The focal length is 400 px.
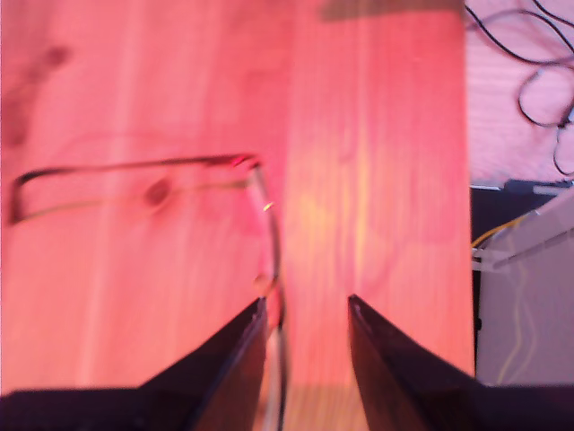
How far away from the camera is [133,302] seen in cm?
19.7

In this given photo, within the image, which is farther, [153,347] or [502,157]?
[502,157]

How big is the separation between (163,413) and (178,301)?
5.47 inches

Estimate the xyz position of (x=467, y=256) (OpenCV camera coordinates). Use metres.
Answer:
(0.079, 0.016, 0.184)

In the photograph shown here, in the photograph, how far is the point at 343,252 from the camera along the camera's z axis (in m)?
0.190

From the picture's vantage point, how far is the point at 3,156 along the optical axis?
0.219 meters

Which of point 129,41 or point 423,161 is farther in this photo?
point 129,41

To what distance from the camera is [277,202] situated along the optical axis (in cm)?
19.8

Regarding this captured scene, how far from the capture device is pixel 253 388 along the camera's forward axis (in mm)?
110

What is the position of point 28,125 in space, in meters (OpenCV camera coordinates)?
(-0.144, -0.052, 0.221)

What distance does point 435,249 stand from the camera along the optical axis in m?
0.186

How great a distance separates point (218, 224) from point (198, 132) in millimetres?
50

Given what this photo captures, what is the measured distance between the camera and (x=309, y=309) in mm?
187

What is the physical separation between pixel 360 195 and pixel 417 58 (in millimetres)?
75

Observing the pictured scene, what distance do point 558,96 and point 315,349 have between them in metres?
1.037

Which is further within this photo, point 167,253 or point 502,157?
point 502,157

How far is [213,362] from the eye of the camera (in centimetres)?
9.0
